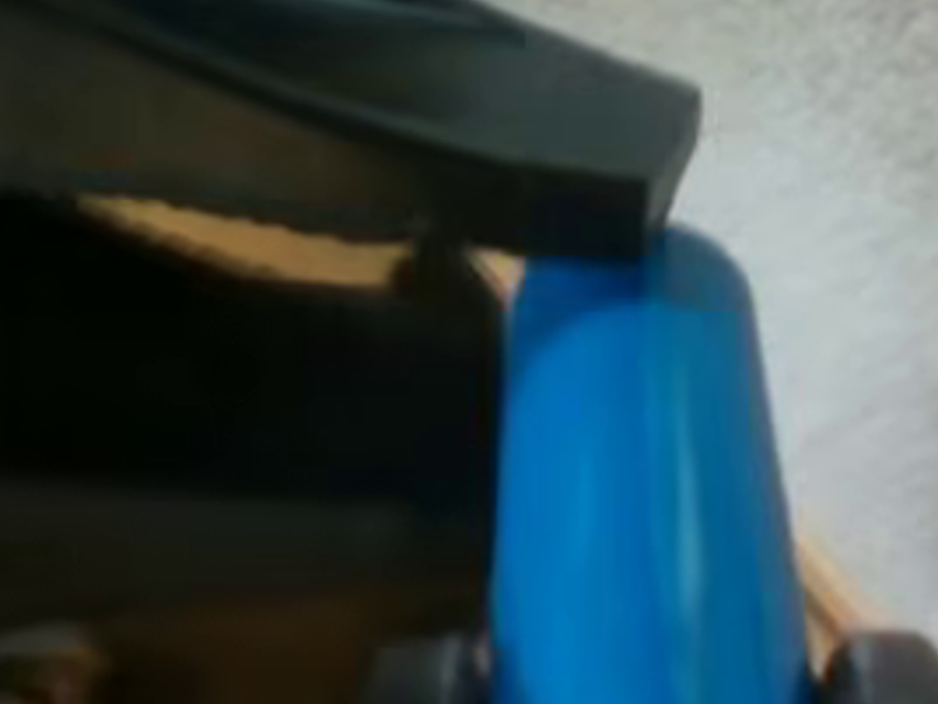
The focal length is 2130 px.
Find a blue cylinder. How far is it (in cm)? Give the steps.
Position in the image: (652, 684)
Edges: (494, 611), (799, 602)
Size in the image = sqrt((799 - 494)^2 + (611 - 602)^2) = 305 px
Physical size: about 1.5 cm
Distance = focal length * physical size / size in the image = 2130 * 1.5 / 305 = 10.5 cm
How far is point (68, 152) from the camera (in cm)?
14.1
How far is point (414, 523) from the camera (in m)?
0.162
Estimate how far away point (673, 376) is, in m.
0.121
